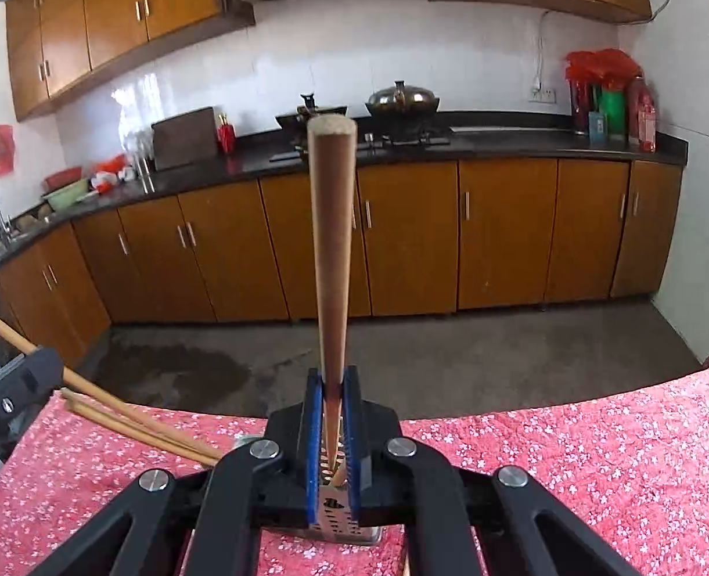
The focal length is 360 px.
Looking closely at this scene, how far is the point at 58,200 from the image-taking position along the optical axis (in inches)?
62.61

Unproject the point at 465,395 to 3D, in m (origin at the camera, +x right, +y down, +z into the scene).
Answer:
(0.397, 0.378, 1.185)

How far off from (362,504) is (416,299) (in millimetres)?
1474

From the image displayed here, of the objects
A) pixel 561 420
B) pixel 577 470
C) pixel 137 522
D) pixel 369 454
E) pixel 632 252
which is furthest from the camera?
pixel 632 252

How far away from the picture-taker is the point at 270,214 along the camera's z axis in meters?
1.350

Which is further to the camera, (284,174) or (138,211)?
(138,211)

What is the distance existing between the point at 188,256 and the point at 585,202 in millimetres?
1706

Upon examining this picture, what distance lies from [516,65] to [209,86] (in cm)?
159.3

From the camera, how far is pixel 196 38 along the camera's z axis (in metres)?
1.350

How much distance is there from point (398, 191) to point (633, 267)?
46.91 inches

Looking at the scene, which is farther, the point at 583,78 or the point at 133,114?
the point at 133,114

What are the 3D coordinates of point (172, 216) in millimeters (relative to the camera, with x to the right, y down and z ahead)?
(-776, -307, 1374)

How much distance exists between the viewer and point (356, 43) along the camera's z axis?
1442mm

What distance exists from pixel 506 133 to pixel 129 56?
72.91 inches

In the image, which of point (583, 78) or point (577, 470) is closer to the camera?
point (577, 470)

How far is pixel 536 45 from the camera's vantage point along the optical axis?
4.379 feet

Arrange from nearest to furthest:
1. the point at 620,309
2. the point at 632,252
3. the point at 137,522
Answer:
the point at 137,522
the point at 632,252
the point at 620,309

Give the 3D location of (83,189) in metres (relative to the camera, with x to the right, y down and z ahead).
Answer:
(-1.682, -0.623, 1.707)

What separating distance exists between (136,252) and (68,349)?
25.57 inches

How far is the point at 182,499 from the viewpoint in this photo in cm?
6.2

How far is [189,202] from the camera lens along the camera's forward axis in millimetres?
1336

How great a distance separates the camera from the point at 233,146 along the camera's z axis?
66.08 inches

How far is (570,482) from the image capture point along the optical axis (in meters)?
0.294
